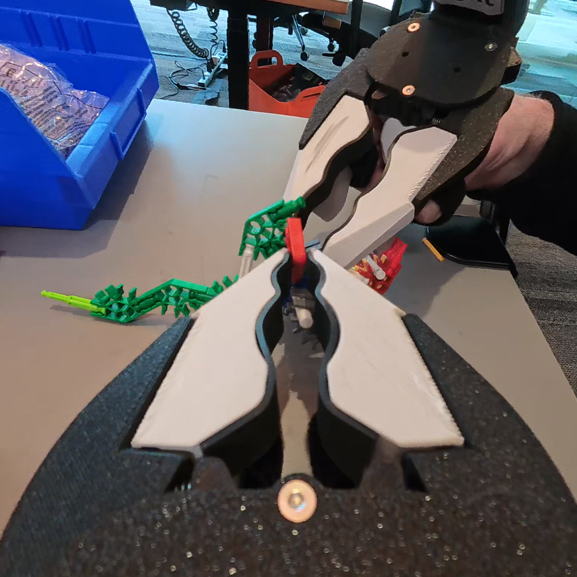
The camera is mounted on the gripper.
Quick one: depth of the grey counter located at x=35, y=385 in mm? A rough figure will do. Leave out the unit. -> 182
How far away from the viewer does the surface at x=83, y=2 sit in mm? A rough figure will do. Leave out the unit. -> 302
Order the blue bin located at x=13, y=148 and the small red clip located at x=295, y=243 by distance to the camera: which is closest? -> small red clip
